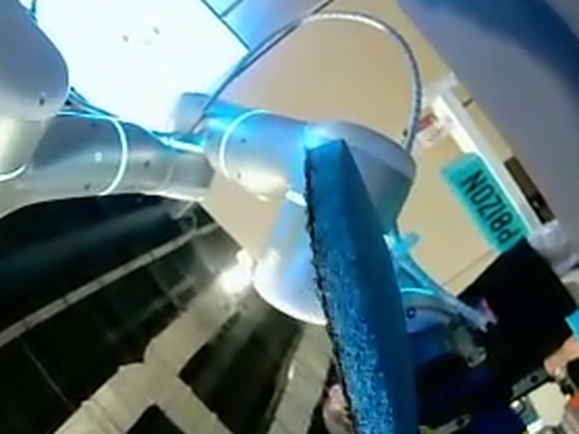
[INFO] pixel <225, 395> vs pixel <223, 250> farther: Pixel <223, 250>
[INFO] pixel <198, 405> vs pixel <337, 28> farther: Pixel <198, 405>
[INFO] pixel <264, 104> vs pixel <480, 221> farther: Pixel <264, 104>
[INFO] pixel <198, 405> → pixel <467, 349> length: 5.57m
